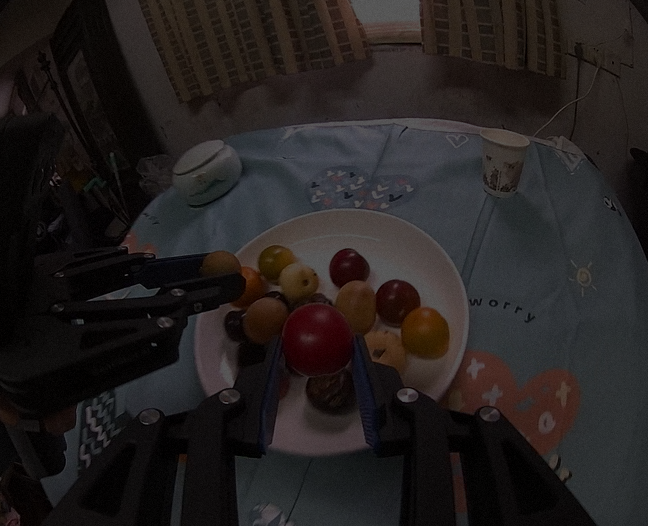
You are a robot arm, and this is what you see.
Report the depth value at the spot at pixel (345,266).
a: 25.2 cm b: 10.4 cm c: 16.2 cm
a
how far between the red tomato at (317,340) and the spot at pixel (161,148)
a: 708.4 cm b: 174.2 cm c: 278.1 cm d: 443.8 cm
b
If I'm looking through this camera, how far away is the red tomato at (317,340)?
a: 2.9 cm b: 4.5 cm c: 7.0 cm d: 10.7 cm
d
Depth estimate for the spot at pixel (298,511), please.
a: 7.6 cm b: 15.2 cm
b
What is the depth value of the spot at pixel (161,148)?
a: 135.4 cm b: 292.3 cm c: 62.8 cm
a
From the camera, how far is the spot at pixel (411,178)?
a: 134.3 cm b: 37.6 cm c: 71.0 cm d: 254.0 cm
b
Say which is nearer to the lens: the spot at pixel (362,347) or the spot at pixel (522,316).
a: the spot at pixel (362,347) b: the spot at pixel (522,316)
a
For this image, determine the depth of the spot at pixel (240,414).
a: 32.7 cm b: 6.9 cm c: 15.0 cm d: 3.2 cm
b
